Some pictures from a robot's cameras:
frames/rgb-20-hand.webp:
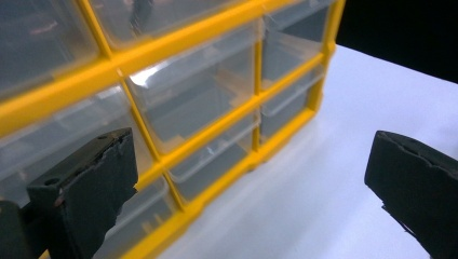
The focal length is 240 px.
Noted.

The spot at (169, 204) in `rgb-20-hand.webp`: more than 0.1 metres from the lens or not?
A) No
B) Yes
B
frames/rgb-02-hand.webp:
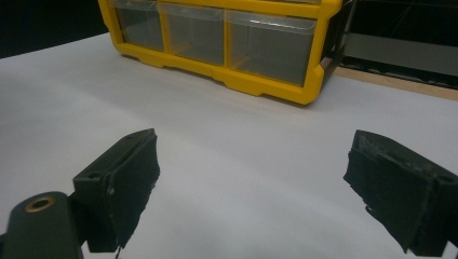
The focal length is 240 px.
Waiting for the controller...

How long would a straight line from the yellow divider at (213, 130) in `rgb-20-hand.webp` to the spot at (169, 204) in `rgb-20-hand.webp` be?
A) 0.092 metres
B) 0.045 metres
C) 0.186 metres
A
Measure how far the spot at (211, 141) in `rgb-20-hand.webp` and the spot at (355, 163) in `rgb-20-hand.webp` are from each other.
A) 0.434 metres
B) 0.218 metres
B
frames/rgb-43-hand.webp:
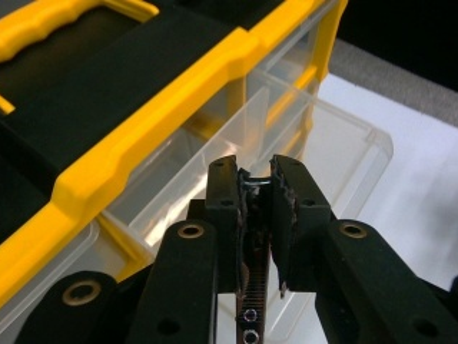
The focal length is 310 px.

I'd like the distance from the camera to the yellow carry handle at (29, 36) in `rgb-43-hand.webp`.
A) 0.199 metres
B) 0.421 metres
A
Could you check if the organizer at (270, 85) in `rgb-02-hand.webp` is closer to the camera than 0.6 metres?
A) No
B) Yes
B
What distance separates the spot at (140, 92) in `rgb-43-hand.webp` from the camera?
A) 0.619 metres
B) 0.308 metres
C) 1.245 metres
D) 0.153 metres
D
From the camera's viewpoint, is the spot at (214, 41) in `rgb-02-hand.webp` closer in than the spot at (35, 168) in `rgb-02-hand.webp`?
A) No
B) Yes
A
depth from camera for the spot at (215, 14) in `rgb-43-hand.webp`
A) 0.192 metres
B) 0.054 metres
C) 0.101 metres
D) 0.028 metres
A
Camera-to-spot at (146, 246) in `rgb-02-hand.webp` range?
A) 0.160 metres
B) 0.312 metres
A
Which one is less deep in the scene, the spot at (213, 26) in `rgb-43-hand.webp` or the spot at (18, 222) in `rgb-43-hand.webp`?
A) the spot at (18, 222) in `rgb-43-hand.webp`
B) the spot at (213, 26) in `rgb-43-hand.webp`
A
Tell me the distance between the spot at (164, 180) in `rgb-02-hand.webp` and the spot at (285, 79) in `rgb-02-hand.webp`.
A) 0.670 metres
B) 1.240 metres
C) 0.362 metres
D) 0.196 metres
D
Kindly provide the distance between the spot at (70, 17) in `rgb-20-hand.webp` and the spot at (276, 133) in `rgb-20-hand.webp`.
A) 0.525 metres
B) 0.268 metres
B
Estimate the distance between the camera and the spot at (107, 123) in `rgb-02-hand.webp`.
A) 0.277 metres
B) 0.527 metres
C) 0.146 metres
A
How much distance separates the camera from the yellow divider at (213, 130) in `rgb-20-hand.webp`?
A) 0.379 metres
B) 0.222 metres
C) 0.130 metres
B
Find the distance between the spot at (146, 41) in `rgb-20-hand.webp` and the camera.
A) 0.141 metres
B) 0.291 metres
A
